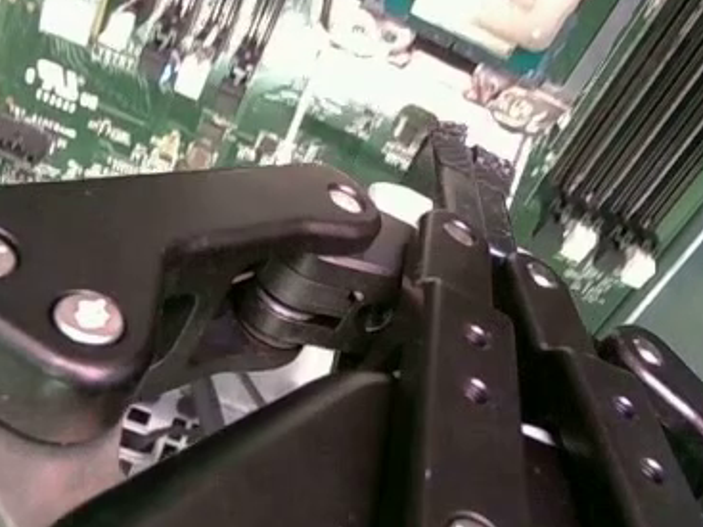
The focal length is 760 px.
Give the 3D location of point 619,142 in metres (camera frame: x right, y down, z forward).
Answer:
(0.075, -0.034, 0.207)

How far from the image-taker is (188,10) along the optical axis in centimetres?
19.5

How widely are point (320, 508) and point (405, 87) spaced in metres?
0.148

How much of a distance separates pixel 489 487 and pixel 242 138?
0.166 metres

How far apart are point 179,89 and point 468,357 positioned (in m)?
0.132

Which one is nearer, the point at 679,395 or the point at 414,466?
the point at 414,466

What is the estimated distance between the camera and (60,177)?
233 mm

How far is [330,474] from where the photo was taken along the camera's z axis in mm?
73

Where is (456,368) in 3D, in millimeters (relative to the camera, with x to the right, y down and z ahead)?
(12, 12, 85)

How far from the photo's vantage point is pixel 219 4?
0.639ft

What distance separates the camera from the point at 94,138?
0.224 m

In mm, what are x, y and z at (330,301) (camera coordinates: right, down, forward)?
(-3, 5, 111)

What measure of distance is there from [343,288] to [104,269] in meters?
0.040

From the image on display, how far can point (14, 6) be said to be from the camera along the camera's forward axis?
20.3 cm

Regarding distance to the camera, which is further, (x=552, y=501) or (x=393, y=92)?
(x=393, y=92)

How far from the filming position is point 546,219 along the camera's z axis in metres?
0.209

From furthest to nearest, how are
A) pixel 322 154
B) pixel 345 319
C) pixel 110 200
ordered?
pixel 322 154 → pixel 345 319 → pixel 110 200

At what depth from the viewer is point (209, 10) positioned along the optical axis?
0.195m

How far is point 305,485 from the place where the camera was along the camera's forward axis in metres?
0.071

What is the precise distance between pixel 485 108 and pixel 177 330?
12.9 cm

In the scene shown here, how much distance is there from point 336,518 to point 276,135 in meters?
0.163

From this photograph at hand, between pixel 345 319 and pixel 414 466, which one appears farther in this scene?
pixel 345 319

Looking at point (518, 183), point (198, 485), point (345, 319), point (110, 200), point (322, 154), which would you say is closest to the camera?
point (198, 485)
